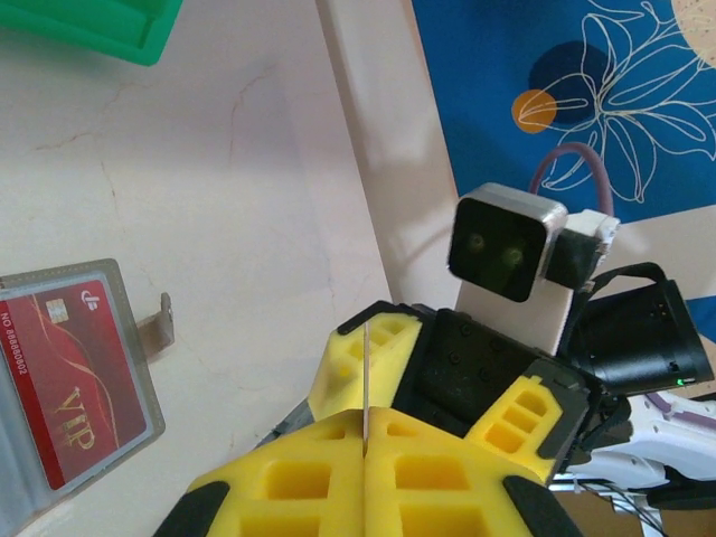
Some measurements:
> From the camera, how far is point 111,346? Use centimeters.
Estimated at 22.8cm.
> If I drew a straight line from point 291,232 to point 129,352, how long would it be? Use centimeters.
Approximately 22.4cm.
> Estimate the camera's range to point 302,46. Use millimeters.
Roughly 560mm from the viewpoint.
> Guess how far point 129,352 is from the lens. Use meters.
Close to 0.239m.
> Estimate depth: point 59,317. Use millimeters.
207mm or so.
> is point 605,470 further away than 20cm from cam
yep
